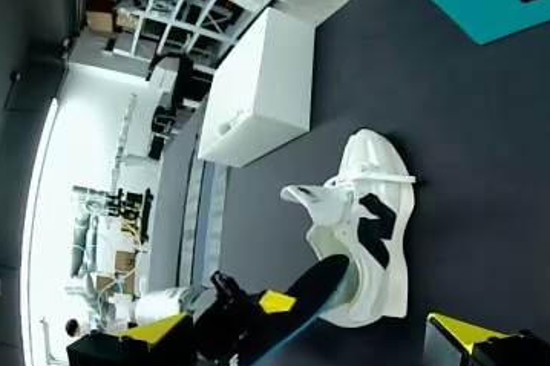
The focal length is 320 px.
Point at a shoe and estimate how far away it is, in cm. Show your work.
Location: (360, 212)
Opposite edges: (312, 246), (411, 213)
Size in the image = sqrt((411 - 312)^2 + (246 - 213)^2) = 104 px
Real size ≈ 14.3 cm
Distance from the camera = focal length * real size / size in the image = 320 * 14.3 / 104 = 44.0 cm
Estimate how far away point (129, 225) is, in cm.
382.9
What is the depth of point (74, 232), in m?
1.373
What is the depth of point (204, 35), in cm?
402.9
